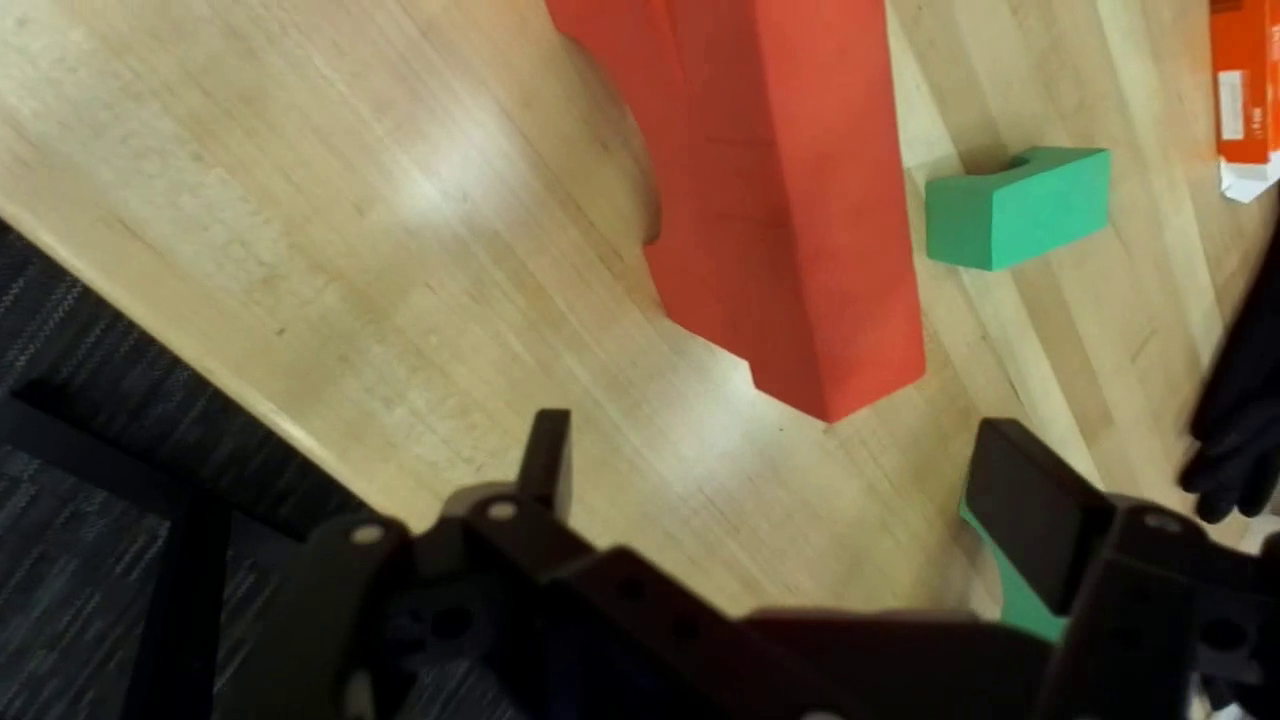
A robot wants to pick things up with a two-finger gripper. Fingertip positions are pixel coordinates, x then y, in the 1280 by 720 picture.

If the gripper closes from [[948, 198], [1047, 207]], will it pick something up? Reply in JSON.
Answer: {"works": false, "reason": "too_narrow"}

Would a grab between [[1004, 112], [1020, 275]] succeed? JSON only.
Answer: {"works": true}

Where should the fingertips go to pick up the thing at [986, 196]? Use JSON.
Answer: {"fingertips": [[973, 296], [1011, 109]]}

